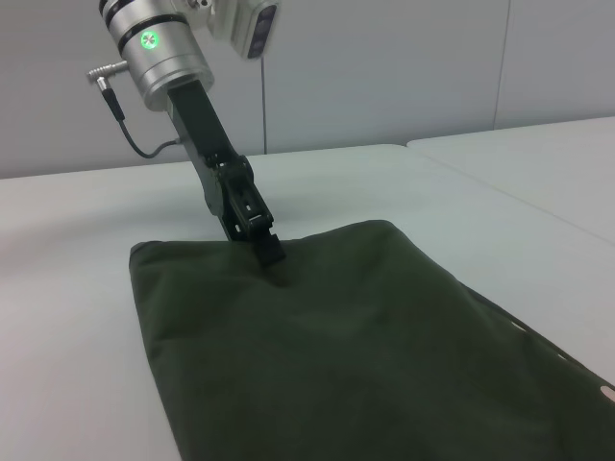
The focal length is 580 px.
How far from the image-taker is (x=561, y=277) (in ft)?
1.575

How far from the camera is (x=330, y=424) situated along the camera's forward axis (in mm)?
301

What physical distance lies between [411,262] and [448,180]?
27.1cm

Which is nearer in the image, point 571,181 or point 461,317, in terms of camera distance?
point 461,317

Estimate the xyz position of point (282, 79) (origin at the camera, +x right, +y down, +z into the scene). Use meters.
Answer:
(-0.042, -0.212, 0.809)

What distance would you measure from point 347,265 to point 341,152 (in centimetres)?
39.8

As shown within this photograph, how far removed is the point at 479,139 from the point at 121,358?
0.689 metres

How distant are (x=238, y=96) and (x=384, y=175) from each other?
23.0cm

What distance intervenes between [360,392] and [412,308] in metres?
0.105

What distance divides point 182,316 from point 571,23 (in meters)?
0.841

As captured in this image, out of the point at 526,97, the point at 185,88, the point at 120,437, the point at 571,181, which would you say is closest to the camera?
the point at 120,437

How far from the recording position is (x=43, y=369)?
1.210 ft

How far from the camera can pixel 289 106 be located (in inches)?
32.58

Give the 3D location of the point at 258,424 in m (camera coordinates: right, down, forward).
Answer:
(-0.028, 0.101, 0.307)

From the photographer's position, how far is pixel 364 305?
1.370 feet

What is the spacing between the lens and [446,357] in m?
0.359

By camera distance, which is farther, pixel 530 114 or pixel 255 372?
pixel 530 114

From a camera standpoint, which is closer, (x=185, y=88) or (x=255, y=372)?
(x=255, y=372)

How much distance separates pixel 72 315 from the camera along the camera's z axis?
16.85 inches

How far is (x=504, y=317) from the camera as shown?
1.317 feet

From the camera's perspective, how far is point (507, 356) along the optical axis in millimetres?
362

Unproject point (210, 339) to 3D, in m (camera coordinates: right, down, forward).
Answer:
(-0.066, 0.070, 0.378)

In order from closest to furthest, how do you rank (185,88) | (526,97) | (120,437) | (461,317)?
1. (120,437)
2. (461,317)
3. (185,88)
4. (526,97)
